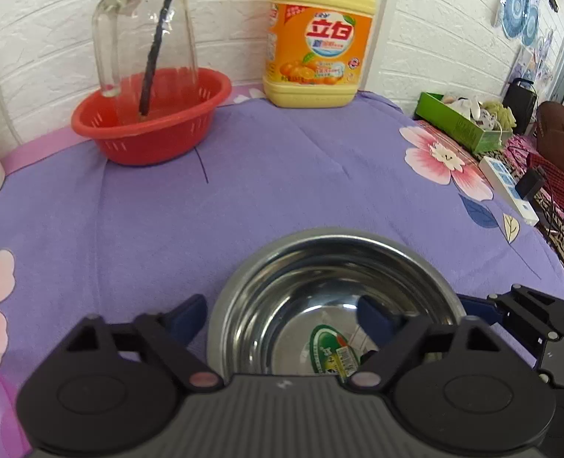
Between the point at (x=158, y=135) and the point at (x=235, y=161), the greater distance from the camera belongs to the point at (x=235, y=161).
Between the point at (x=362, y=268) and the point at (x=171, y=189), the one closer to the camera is the point at (x=362, y=268).
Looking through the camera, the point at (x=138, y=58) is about 201 mm away.
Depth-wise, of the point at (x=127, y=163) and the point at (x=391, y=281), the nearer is the point at (x=391, y=281).
